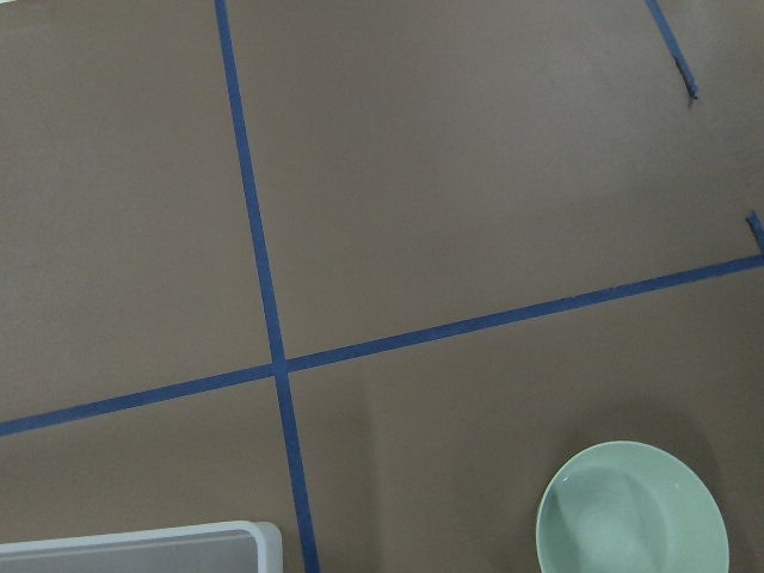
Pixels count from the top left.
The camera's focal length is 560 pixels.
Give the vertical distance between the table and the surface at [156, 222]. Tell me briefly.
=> It's 0.0 centimetres up.
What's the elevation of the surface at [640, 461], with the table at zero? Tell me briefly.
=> Its height is 1.7 centimetres.
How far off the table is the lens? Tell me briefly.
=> It's 41.4 centimetres up.
